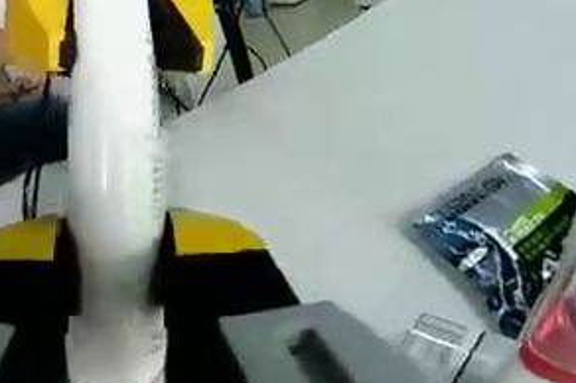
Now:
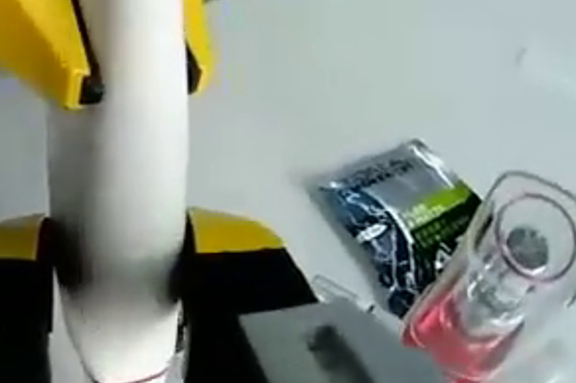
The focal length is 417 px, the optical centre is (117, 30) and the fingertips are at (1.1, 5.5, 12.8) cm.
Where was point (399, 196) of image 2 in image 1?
[496, 215]
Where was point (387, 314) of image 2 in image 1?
[497, 337]
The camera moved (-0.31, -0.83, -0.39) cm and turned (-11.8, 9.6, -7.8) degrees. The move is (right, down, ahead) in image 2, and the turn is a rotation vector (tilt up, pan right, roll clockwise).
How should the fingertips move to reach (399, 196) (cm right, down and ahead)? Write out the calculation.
Match in image 1: (496, 215)
Lens distortion: too large to triangulate
Estimated depth ~ 23.3 cm
Right of the camera ~ 20.4 cm
Down from the camera ~ 12.0 cm
Offset = (right, down, depth) - fingertips = (20.4, 12.0, 23.3) - (1.1, 5.5, 12.8) = (19.3, 6.5, 10.5) cm
If I closed now, would that point be between the fingertips? no
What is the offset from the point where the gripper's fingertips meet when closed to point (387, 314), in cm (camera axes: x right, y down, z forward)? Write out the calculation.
Match in image 1: (497, 337)
Lens distortion: too large to triangulate
Estimated depth ~ 15.9 cm
Right of the camera ~ 15.6 cm
Down from the camera ~ 16.4 cm
Offset = (right, down, depth) - fingertips = (15.6, 16.4, 15.9) - (1.1, 5.5, 12.8) = (14.5, 10.9, 3.1) cm
If I closed now, would that point be between the fingertips? no
